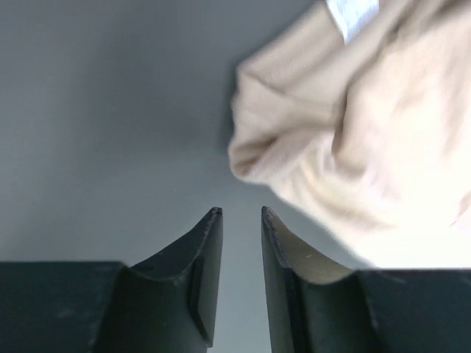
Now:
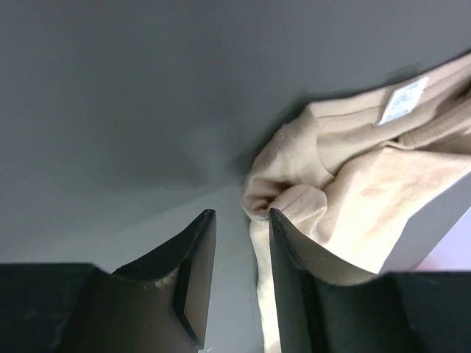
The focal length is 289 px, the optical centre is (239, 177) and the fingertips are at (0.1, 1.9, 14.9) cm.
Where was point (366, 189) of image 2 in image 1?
[400, 100]
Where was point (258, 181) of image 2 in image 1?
[239, 149]
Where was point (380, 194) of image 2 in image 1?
[424, 96]
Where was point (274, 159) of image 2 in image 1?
[237, 128]
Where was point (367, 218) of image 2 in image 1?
[431, 131]
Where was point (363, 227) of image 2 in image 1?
[433, 142]
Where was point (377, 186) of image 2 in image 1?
[412, 91]
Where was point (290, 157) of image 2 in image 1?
[253, 119]
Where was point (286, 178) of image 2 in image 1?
[270, 136]
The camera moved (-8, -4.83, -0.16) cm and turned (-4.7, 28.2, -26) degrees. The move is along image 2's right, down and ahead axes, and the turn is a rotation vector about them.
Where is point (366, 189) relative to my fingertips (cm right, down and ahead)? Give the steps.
In image 1: (400, 100)
Lens distortion: small
Corrected for the turn = (400, 100) rotated by (4.7, -28.2, 26) degrees = (268, 127)
Parallax in x = 268 - 366 = -98 px
Pixels from centre = 268 - 239 = 29 px
Depth = (focal length × move right - pixels from centre × move ahead) / parallax = (289 × (-8) - 29 × (-0.16)) / (-98) = (-2312 - (-4.64)) / (-98) = -2307.36 / (-98) = 23.5 cm
Right of the camera = (x - centre x) × depth / focal length = (366 - 239) × 23.5 / 289 = 10.3 cm
Down from the camera = (y - centre y) × depth / focal length = (189 - 177) × 23.5 / 289 = 1.0 cm
From the fingertips = (right, down, depth) - fingertips = (10.3, 1.0, 23.5) - (0.1, 1.9, 14.9) = (10.2, -0.9, 8.6) cm
Is that point where the fingertips would close? no
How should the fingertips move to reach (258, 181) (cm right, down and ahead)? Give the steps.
In image 1: (239, 149)
Lens distortion: small
Corrected for the turn = (239, 149) rotated by (4.7, -28.2, 26) degrees = (110, 89)
Parallax in x = 110 - 258 = -148 px
Pixels from centre = 110 - 239 = -129 px
Depth = (focal length × move right - pixels from centre × move ahead) / parallax = (289 × (-8) - (-129) × (-0.16)) / (-148) = (-2312 - 20.64) / (-148) = -2332.64 / (-148) = 15.8 cm
Right of the camera = (x - centre x) × depth / focal length = (258 - 239) × 15.8 / 289 = 1.0 cm
Down from the camera = (y - centre y) × depth / focal length = (181 - 177) × 15.8 / 289 = 0.2 cm
From the fingertips = (right, down, depth) - fingertips = (1.0, 0.2, 15.8) - (0.1, 1.9, 14.9) = (0.9, -1.7, 0.9) cm
Is that point where the fingertips would close? no
